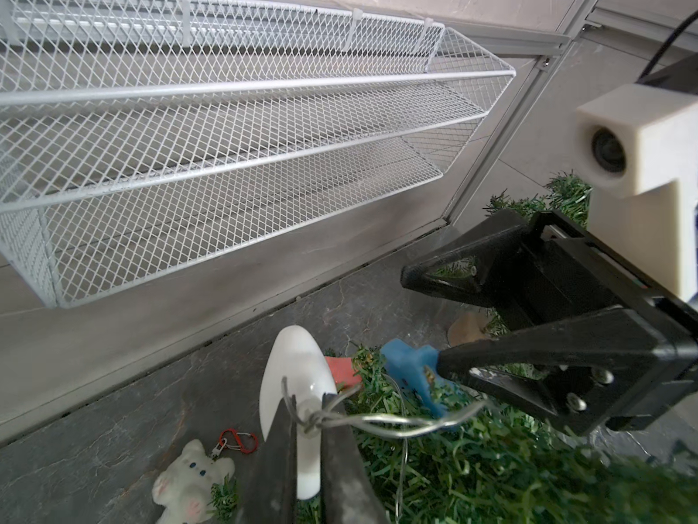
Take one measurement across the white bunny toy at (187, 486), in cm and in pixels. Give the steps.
Physical size ≈ 6.5 cm
Opposite edges: (161, 472), (210, 500)
Size in the image = √((210 − 161)² + (500 − 472)²) = 56 px
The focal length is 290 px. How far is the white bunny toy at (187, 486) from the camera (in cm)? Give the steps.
Distance = focal length × physical size ÷ size in the image = 290 × 6.5 ÷ 56 = 33.7 cm
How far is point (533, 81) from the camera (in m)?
0.617
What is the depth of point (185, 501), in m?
0.318
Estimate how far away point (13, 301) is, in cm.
29.2
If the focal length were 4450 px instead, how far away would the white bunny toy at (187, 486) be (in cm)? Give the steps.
Distance = focal length × physical size ÷ size in the image = 4450 × 6.5 ÷ 56 = 516.5 cm
